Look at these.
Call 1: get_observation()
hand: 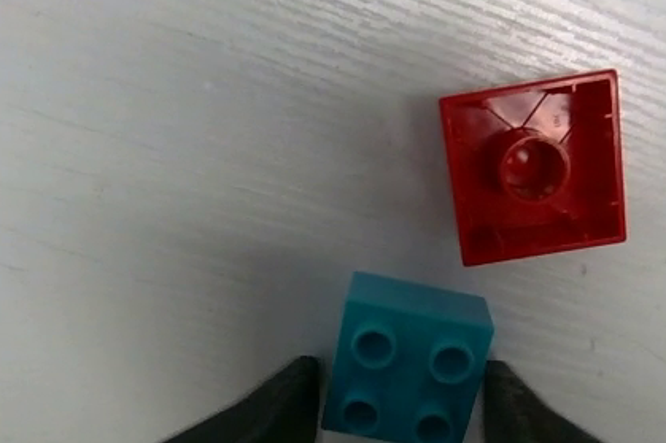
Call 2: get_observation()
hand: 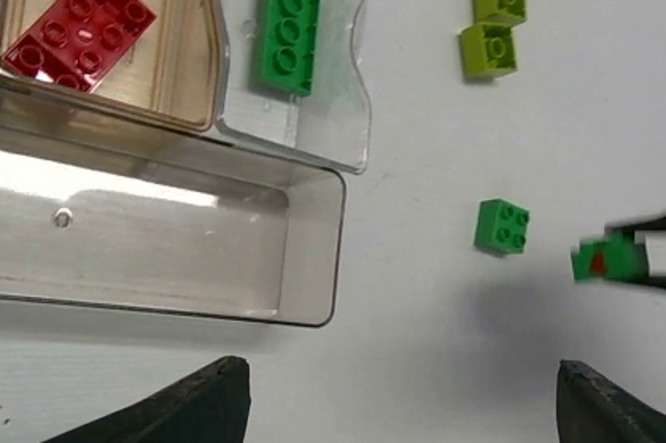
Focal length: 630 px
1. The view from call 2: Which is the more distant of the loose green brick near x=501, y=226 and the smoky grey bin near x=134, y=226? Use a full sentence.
Out of the loose green brick near x=501, y=226 and the smoky grey bin near x=134, y=226, the one further from the camera is the loose green brick.
